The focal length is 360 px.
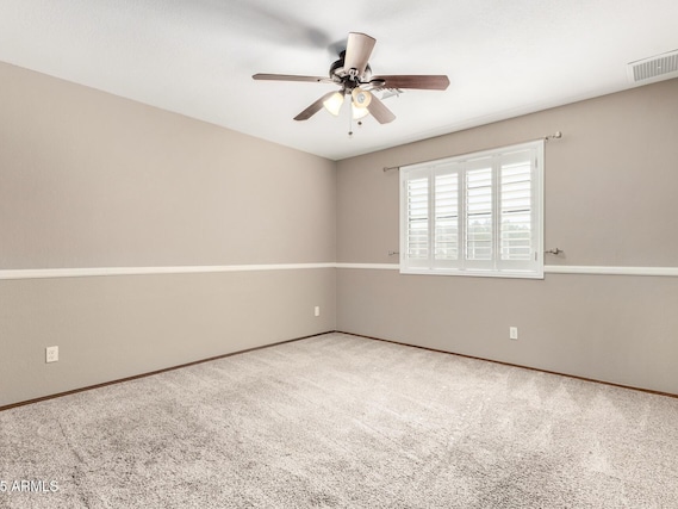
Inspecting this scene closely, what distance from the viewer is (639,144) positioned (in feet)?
9.47

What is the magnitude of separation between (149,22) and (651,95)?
372 centimetres

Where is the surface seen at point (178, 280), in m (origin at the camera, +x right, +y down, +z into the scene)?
(-1.61, 0.26, 3.73)

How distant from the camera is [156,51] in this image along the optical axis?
8.47ft

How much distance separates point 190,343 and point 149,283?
75 cm

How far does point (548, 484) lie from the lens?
5.64 feet

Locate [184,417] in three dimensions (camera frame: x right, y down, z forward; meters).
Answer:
(-1.06, 1.12, 2.55)

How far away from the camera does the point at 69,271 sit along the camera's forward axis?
3.05 m

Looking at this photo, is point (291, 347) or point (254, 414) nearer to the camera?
point (254, 414)

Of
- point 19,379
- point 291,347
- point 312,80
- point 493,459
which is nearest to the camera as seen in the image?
point 493,459

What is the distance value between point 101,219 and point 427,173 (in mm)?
3372

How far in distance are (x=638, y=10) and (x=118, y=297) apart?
428 cm

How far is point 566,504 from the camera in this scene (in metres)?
1.57

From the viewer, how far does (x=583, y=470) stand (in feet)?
5.99

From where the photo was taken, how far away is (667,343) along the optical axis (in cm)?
276

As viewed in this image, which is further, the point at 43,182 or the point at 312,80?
the point at 43,182

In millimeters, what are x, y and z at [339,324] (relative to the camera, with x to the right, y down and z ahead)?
(11, 1028, 5329)

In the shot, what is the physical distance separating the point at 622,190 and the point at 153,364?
4.47 metres

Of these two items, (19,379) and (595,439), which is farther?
(19,379)

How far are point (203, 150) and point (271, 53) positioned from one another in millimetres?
1693

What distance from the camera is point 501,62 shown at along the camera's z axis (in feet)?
8.57

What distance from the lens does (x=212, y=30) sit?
2316 mm

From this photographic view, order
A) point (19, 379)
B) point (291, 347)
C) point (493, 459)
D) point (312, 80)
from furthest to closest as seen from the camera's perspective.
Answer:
point (291, 347) → point (19, 379) → point (312, 80) → point (493, 459)
